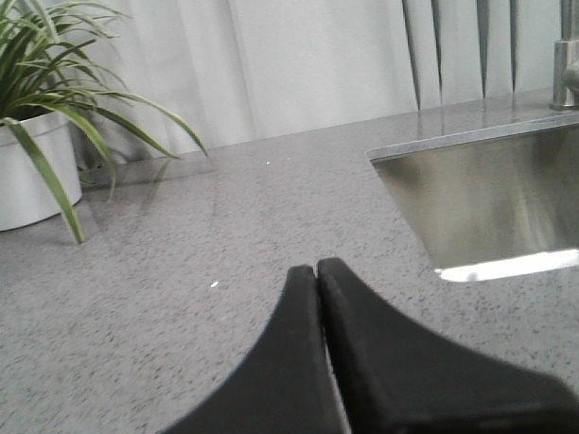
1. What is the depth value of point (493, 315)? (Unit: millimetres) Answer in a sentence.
In camera coordinates, point (493, 315) has a depth of 278 millimetres.
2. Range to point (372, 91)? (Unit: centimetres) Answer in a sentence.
Measured from the camera, point (372, 91) is 74.0 centimetres away.
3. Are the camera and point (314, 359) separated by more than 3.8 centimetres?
yes
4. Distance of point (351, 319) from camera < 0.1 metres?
yes
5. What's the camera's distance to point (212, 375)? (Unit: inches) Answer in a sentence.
Point (212, 375) sits 10.4 inches from the camera.
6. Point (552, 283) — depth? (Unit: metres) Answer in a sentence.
In camera coordinates, point (552, 283) has a depth of 0.296 metres.
